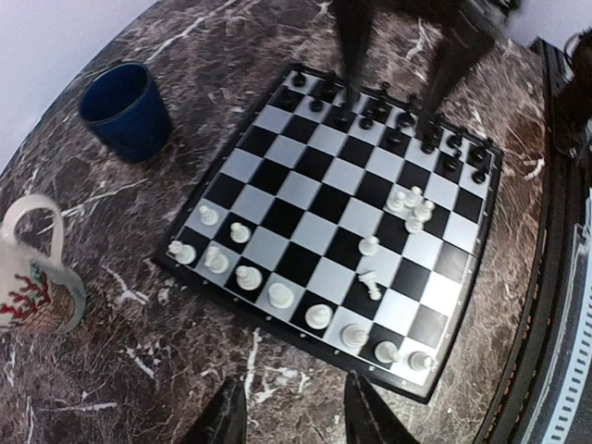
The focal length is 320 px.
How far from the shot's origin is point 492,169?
294 mm

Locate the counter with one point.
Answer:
[139,371]

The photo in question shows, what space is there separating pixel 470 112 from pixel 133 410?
505 mm

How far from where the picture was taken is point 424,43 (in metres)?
0.393

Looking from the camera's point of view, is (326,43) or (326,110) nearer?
(326,110)

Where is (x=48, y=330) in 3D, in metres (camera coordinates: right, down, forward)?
(-0.229, 0.103, 0.232)

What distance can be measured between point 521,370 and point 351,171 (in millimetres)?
267

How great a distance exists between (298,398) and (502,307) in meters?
0.215

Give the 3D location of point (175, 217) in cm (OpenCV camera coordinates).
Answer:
(-11.5, -0.6, 31.0)

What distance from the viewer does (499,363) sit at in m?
0.238

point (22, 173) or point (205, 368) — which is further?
point (22, 173)

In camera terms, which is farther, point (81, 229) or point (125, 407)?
point (81, 229)

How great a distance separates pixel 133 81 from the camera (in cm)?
30.9

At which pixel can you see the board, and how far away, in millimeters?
[315,185], 295 millimeters

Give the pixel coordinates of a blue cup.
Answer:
(125, 108)

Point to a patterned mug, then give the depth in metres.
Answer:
(36, 277), 0.206 metres

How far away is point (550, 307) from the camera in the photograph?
25.0cm

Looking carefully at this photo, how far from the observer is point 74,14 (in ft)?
1.206

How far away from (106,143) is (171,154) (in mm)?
76

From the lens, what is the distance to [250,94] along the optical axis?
36.3 centimetres

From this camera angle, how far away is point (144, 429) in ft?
0.771
